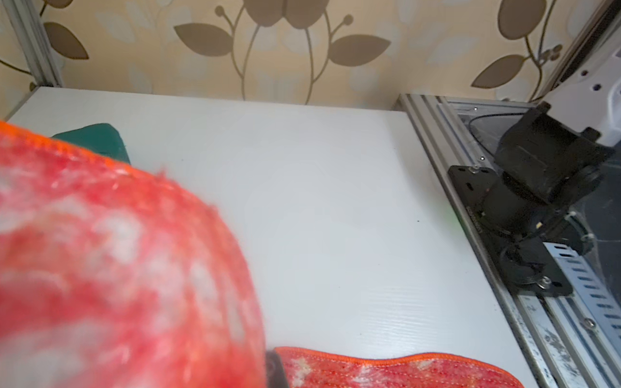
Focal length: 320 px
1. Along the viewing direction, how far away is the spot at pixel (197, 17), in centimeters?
I'd say 55.5 centimeters.
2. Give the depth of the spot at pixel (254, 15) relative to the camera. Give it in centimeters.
It's roughly 56.8 centimeters from the lens.
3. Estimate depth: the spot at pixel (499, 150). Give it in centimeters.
About 41.0 centimeters.
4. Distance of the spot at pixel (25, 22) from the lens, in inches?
Roughly 19.2 inches from the viewpoint.
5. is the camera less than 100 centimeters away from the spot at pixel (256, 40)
yes
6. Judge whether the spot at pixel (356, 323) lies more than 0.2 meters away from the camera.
yes
